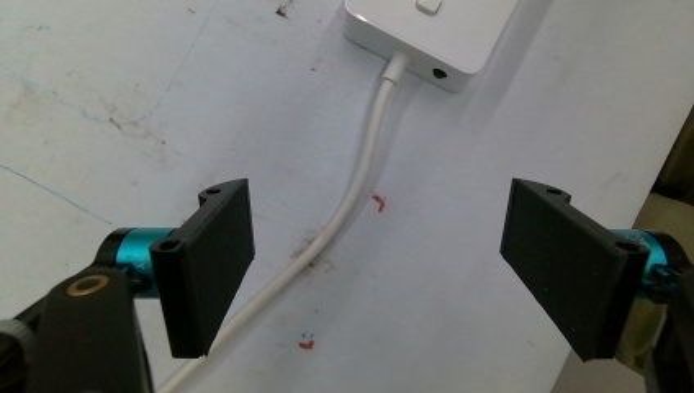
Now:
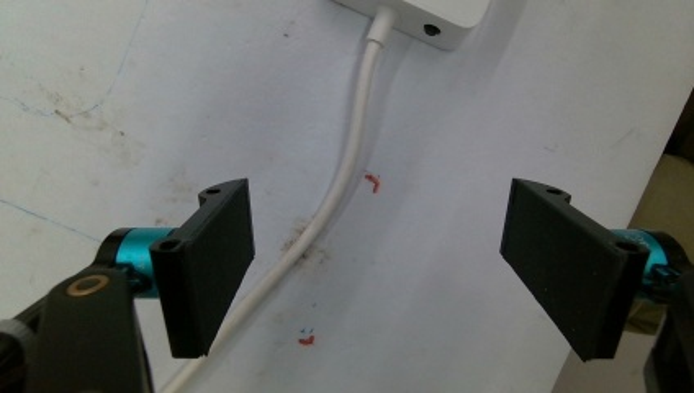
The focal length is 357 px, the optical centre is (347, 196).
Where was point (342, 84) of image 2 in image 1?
[359, 114]
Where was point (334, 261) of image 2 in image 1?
[338, 271]
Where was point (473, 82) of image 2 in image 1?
[475, 121]
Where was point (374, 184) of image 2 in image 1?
[379, 204]
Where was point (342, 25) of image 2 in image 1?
[363, 64]
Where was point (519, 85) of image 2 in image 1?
[516, 127]
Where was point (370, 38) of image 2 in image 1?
[386, 77]
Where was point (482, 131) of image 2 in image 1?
[480, 164]
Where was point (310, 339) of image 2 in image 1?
[310, 344]
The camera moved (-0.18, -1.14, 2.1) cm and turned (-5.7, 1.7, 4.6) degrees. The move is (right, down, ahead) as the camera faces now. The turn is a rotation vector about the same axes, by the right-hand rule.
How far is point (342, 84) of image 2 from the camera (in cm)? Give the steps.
Same point in image 1: (359, 114)
Lens distortion: small
With the camera's turn undone = (359, 114) rotated by (5.7, -1.7, -4.6) degrees = (340, 75)
Disparity in y = 75 - 84 = -9 px, too small to triangulate
Estimated depth ≈ 19.5 cm
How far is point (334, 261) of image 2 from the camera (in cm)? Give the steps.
Same point in image 1: (338, 271)
Lens distortion: small
With the camera's turn undone = (338, 271) rotated by (5.7, -1.7, -4.6) degrees = (332, 236)
Disparity in y = 236 - 261 = -25 px
Pixels from centre = 236 - 196 = 40 px
Depth = (focal length · move down - pixels from centre · move ahead) / disparity = (357 · (-1.14) - 40 · 2.1) / (-25) = (-406.98 - 84) / (-25) = -490.98 / (-25) = 19.6 cm
